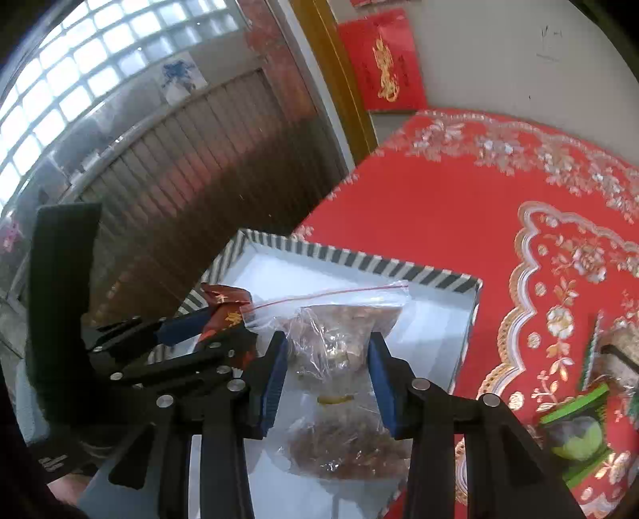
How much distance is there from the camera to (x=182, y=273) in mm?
386

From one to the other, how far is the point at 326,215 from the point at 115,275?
0.34m

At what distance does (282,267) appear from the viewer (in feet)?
0.78

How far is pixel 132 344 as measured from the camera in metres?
0.12

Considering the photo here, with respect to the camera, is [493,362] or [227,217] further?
[227,217]

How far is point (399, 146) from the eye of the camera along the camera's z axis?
33.1 cm

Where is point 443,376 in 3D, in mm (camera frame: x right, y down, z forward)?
(74, 64, 133)

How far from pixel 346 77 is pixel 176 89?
391 mm

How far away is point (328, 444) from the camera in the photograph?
0.10 meters

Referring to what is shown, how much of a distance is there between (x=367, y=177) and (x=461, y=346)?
23.8cm

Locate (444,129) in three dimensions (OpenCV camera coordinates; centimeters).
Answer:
(20.5, -25.2, 33.3)

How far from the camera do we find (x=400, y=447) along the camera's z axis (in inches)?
3.57

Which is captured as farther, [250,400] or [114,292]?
[114,292]

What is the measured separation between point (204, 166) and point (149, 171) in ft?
0.33

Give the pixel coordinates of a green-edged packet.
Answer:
(578, 430)

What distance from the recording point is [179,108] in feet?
0.90

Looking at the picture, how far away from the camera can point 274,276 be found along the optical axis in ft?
0.77

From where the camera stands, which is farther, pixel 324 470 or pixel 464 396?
pixel 464 396
